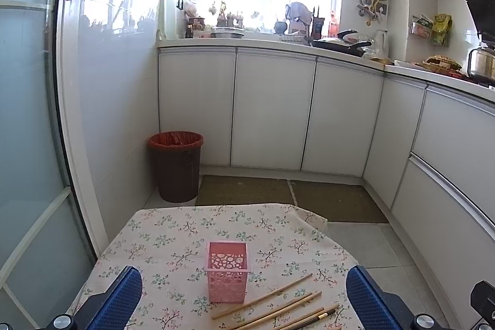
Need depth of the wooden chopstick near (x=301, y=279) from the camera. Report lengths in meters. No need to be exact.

0.51 meters

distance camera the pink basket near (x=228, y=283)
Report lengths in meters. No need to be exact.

0.42 meters

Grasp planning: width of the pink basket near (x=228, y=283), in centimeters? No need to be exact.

7 centimeters

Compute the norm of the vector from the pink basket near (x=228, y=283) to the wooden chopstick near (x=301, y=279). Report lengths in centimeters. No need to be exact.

17 centimeters

